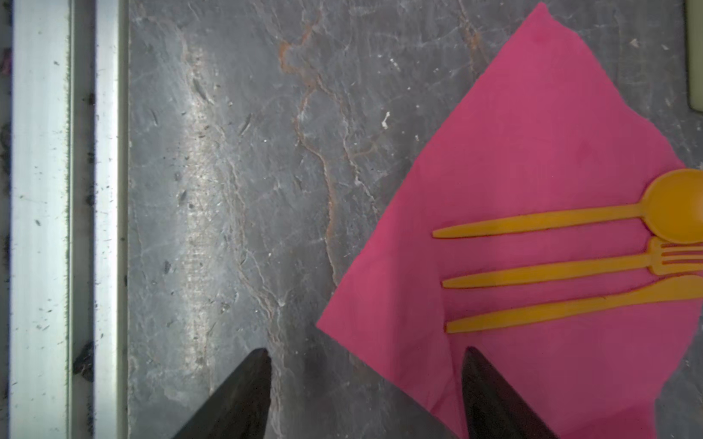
Out of the orange spoon near (687, 206) and the metal rail near (40, 181), which is closer in?
a. the orange spoon
b. the metal rail
b. the metal rail
Based on this photo, what's the distance between the metal rail near (40, 181) and the orange spoon near (687, 206)?
a. 11.1 centimetres
b. 19.0 centimetres
c. 32.5 centimetres
c. 32.5 centimetres
Need depth of the paper napkin near (517, 172) from the camera.
a. 22.9 centimetres
b. 6.8 centimetres
c. 10.2 centimetres
d. 15.3 centimetres
d. 15.3 centimetres
Checking: how far is pixel (336, 88) from my camera right now?
a. 14.0 centimetres
b. 7.0 centimetres
c. 5.0 centimetres
d. 9.9 centimetres
a. 14.0 centimetres
Distance of pixel (366, 200) from the lens?
a. 24.7 centimetres
b. 14.4 centimetres
b. 14.4 centimetres
How much farther into the scene does pixel (521, 75) lie than pixel (71, 388)?
a. 1.2 centimetres
b. 2.3 centimetres
b. 2.3 centimetres
At what distance from the camera does pixel (573, 169) appear?
a. 15.8 centimetres
b. 8.7 centimetres
a. 15.8 centimetres
Quick one: depth of pixel (250, 229)?
a. 13.6 centimetres
b. 21.9 centimetres
a. 13.6 centimetres
